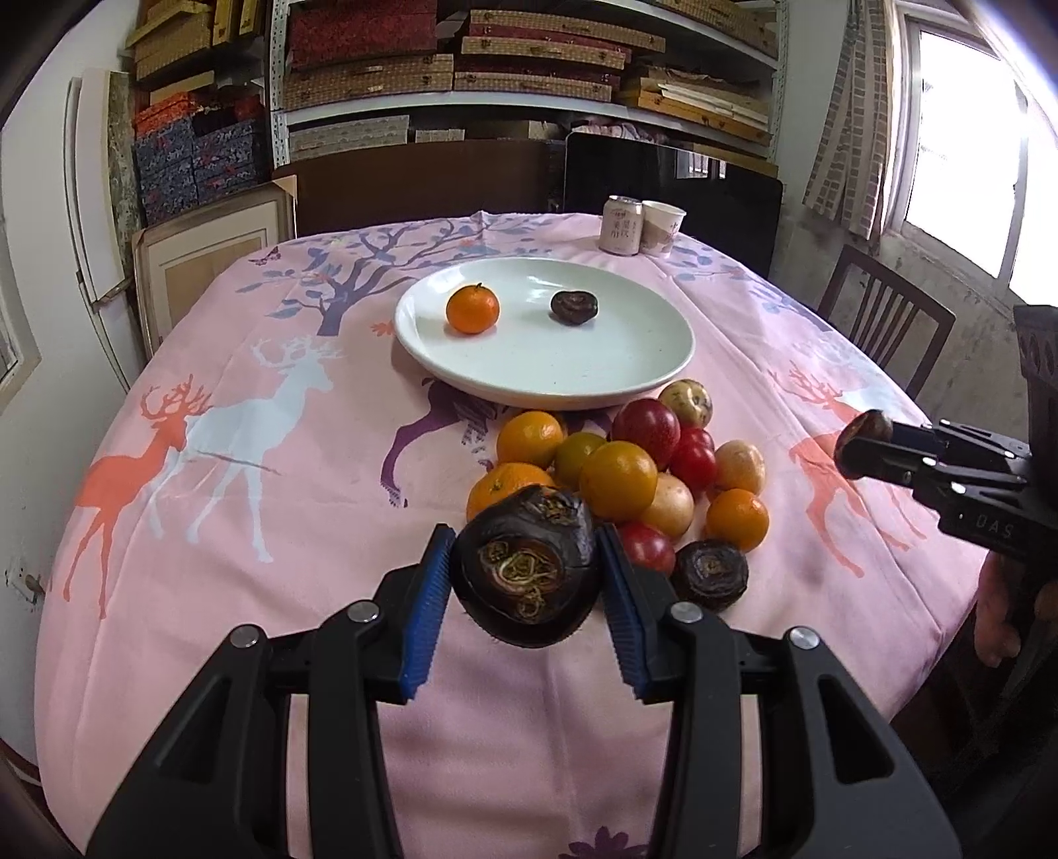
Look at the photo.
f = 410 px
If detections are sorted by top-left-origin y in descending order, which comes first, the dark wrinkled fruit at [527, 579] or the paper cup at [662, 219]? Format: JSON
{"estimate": "the dark wrinkled fruit"}

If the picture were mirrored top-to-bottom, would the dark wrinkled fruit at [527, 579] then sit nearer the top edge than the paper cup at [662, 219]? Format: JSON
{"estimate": "yes"}

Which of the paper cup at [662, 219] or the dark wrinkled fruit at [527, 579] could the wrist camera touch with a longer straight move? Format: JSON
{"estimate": "the paper cup"}

